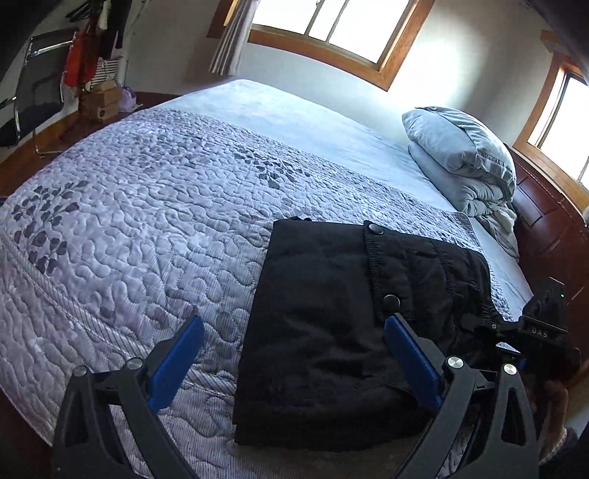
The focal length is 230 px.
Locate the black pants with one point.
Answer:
[331, 324]

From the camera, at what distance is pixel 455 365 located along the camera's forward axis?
6.3cm

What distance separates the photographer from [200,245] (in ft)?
0.855

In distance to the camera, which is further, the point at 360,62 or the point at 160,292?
the point at 360,62

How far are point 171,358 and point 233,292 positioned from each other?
0.521 feet

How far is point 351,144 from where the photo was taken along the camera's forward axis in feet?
2.908

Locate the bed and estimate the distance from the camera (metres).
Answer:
(146, 206), 0.265 metres

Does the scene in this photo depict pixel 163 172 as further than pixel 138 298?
Yes

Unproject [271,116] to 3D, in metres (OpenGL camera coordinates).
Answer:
(-0.091, 0.534, -0.788)

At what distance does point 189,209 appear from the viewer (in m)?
0.293

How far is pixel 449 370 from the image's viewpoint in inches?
2.42

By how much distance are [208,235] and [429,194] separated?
91.5cm

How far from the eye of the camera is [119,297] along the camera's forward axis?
6.84 inches

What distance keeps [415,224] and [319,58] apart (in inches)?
68.57

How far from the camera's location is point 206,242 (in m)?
0.269

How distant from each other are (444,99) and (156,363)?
2516 millimetres

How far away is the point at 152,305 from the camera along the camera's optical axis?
18.7cm

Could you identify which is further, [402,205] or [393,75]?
[393,75]

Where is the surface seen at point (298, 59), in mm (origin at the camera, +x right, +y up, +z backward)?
(37, 1589, -1382)
